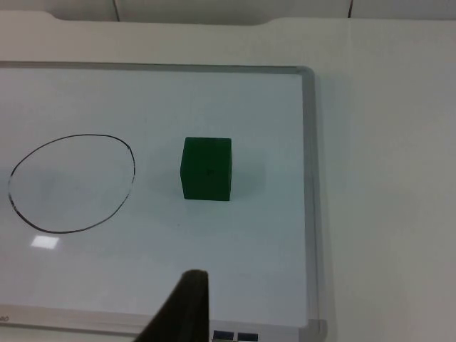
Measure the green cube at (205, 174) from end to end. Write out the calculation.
Real size ≈ 6.6 cm
Edges: (204, 200), (207, 137)
Size in pixels = √((207 − 204)² + (200 − 137)²) = 63 px
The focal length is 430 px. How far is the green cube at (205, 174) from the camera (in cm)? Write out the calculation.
Depth = focal length × real size / size in pixels = 430 × 6.6 / 63 = 45.0 cm
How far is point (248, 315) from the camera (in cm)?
38.2
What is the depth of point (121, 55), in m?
0.654
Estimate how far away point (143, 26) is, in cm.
70.4
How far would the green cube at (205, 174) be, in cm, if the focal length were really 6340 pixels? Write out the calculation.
Depth = focal length × real size / size in pixels = 6340 × 6.6 / 63 = 664.2 cm
